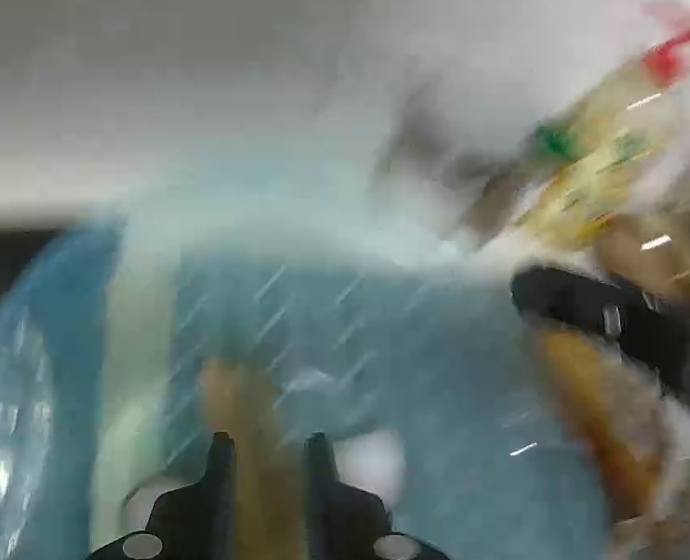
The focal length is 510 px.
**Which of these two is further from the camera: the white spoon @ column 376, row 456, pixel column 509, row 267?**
pixel column 509, row 267

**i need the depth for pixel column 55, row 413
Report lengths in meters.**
0.236

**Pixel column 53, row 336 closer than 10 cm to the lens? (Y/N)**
N

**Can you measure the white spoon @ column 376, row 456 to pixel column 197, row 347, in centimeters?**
12.3

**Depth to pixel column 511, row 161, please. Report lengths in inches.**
14.6

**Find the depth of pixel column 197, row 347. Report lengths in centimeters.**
29.0

